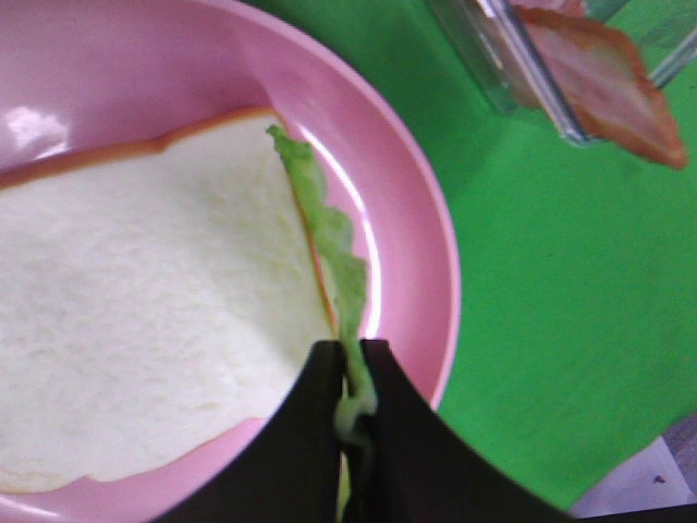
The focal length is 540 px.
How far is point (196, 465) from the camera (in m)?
0.182
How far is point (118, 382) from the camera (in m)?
0.164
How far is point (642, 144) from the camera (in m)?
0.143
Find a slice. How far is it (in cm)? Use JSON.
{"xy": [163, 311], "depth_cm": 16.3}
